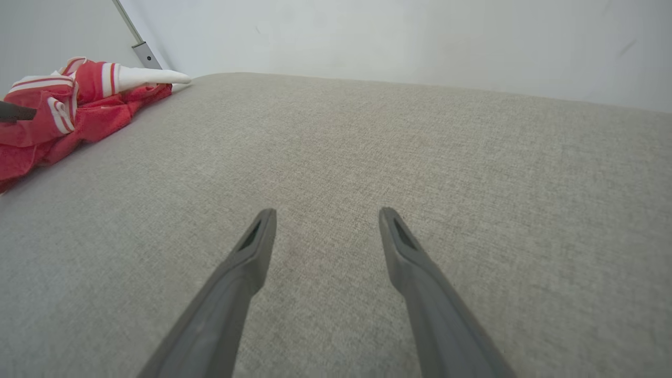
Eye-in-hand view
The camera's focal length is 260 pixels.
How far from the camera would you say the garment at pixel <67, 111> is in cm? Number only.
26.1
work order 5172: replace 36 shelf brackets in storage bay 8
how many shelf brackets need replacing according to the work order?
the work order says 36 shelf brackets need replacing.
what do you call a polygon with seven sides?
a polygon with seven sides is called a heptagon.
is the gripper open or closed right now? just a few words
it's open
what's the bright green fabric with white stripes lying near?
the striped fabric is actually red, and it's lying near the pale wall.
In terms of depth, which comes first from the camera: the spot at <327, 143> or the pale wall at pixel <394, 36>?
spot at <327, 143>
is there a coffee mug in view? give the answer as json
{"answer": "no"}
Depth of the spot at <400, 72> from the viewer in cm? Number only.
40.2
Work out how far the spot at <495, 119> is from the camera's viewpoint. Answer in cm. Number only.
17.5
